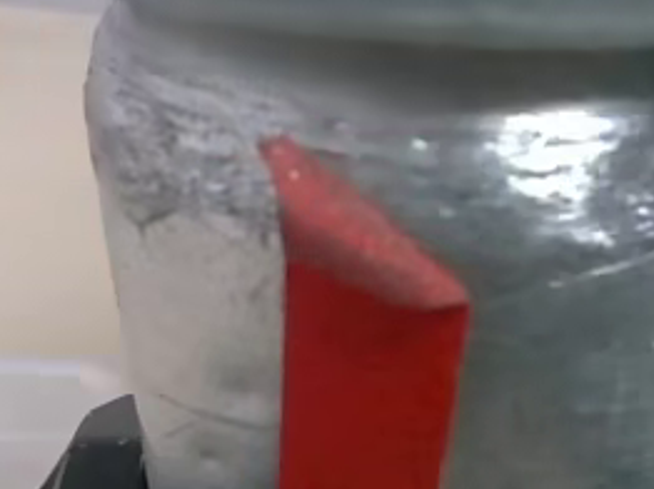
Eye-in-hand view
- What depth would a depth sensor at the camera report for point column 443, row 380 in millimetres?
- ~56 mm.
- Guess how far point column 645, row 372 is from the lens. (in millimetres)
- ~59 mm.
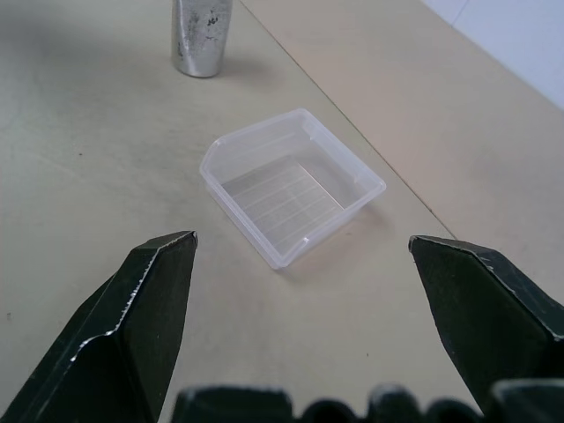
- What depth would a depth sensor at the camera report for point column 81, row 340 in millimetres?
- ~57 mm.
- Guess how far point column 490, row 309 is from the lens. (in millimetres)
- ~69 mm.
